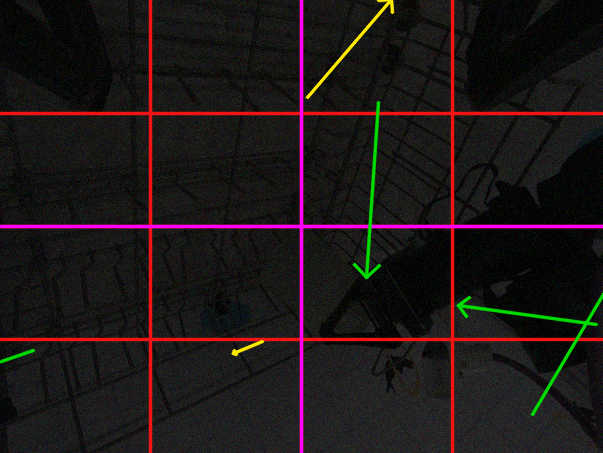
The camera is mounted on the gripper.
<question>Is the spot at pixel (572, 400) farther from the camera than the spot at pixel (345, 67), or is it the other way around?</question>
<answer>spot at pixel (572, 400)</answer>
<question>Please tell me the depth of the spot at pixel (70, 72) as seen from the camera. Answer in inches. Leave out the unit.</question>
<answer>3.0</answer>
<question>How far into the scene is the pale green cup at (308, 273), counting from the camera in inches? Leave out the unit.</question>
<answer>14.1</answer>
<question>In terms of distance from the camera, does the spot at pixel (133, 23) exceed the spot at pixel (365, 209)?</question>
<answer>No</answer>
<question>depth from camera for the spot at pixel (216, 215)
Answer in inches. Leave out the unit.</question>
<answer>19.3</answer>
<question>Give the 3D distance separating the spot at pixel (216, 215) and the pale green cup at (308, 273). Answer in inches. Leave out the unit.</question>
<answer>7.4</answer>
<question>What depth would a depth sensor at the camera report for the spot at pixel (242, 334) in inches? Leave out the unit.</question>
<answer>23.4</answer>
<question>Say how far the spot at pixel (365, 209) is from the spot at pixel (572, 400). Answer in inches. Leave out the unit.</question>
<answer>20.8</answer>
